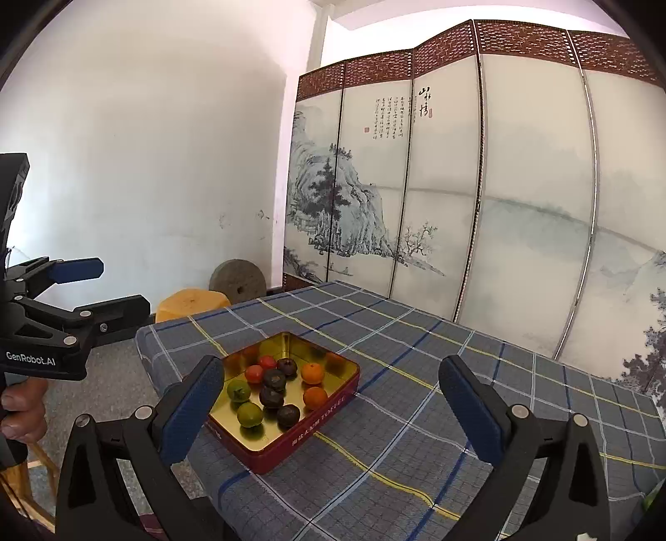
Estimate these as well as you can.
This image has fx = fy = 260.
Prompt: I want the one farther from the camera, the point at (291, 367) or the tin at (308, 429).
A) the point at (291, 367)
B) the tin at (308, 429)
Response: A) the point at (291, 367)

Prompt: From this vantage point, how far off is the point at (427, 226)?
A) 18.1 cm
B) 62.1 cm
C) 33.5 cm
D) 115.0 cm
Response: D) 115.0 cm

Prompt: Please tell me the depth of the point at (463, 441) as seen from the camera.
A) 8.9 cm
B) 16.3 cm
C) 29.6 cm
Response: C) 29.6 cm

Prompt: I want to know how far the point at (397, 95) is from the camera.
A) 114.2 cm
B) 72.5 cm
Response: A) 114.2 cm

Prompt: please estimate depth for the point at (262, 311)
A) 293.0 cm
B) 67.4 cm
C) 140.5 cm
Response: B) 67.4 cm

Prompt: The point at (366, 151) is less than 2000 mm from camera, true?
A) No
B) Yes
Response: B) Yes

